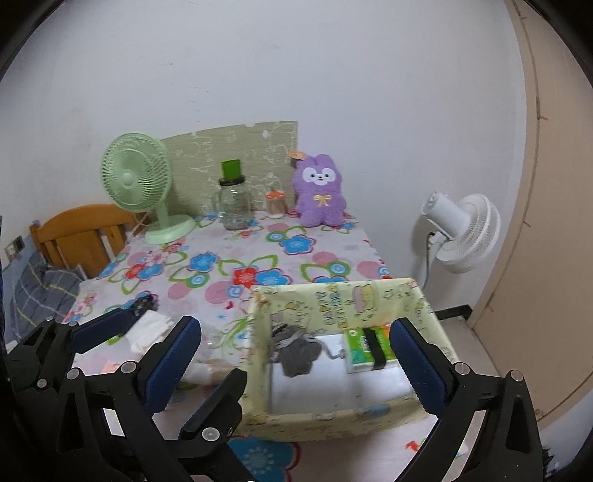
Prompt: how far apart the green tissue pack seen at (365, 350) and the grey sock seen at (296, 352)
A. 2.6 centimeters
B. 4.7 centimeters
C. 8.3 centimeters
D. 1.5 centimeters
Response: C.

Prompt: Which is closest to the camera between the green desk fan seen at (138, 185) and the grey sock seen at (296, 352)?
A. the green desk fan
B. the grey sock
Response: B.

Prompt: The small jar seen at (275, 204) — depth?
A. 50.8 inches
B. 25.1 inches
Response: B.

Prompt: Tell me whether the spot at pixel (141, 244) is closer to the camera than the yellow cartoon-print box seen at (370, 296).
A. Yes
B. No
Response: B.

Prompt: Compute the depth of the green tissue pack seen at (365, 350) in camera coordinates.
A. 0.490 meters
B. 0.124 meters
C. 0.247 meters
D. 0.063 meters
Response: C.

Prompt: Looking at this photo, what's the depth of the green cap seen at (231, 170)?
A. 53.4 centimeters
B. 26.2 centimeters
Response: A.

